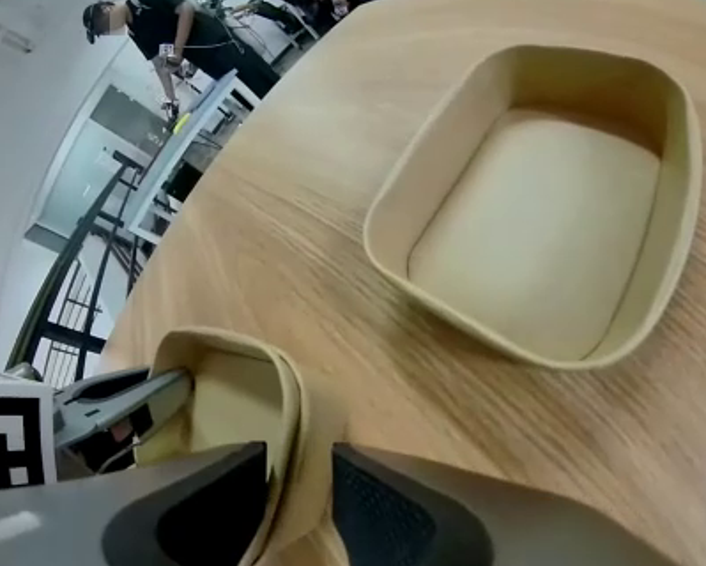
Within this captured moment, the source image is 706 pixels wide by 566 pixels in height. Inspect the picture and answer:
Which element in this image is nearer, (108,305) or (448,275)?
(448,275)

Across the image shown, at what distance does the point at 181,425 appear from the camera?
171 millimetres

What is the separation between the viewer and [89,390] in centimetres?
12.9

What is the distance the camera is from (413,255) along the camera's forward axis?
0.503 ft

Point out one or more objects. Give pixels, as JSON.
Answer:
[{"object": "wall", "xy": [285, 443]}]

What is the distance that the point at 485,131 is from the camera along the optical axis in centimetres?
15.5

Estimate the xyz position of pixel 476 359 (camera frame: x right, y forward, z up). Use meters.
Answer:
(0.057, 0.117, -0.034)

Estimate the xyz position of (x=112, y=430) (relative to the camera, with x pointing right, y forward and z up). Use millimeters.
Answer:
(-141, 103, -87)

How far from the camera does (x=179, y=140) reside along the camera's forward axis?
1.352 metres

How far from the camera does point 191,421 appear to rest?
0.555 ft

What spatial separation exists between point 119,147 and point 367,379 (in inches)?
255.57

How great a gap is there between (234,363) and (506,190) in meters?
0.189

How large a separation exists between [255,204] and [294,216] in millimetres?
85

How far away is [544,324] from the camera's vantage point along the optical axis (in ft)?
0.349

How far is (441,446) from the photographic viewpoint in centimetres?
10.7

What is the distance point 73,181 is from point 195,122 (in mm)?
5088

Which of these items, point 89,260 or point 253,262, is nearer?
point 253,262

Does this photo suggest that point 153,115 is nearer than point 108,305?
No
